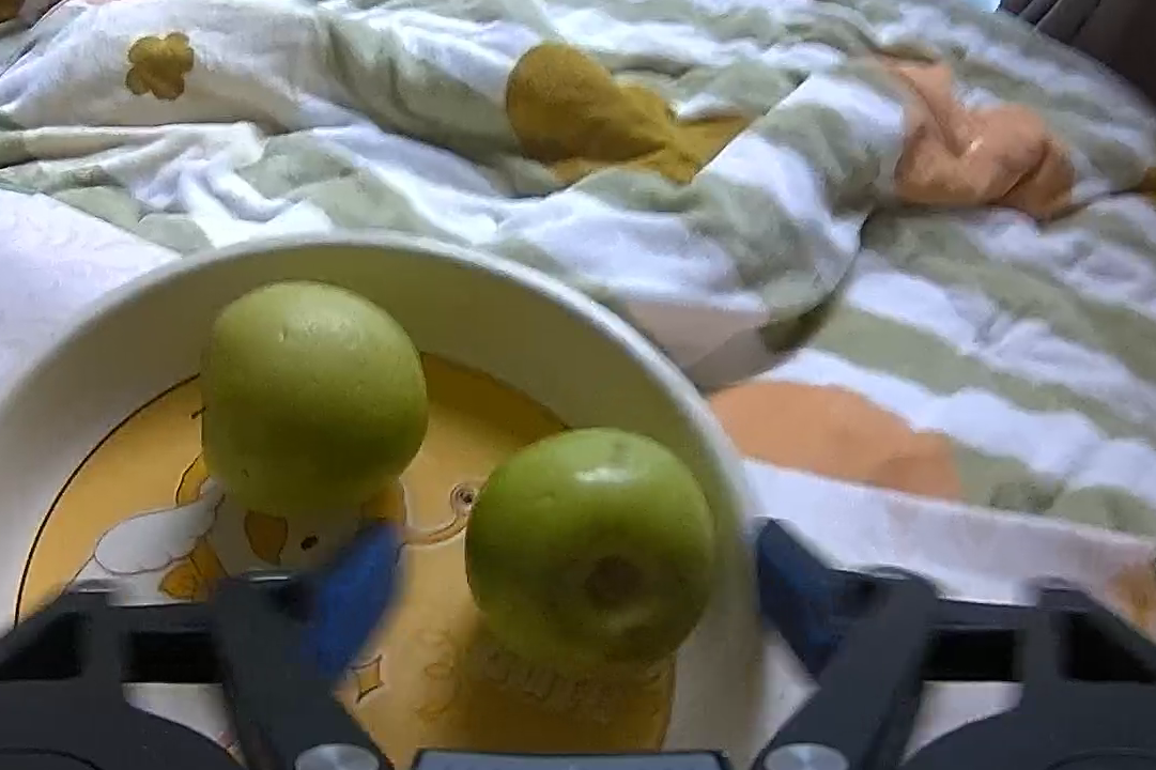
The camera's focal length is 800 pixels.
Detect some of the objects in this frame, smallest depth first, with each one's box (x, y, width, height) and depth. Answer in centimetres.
1. green apple: [465, 429, 250, 246], 12.5 cm
2. green apple: [200, 282, 228, 232], 15.8 cm

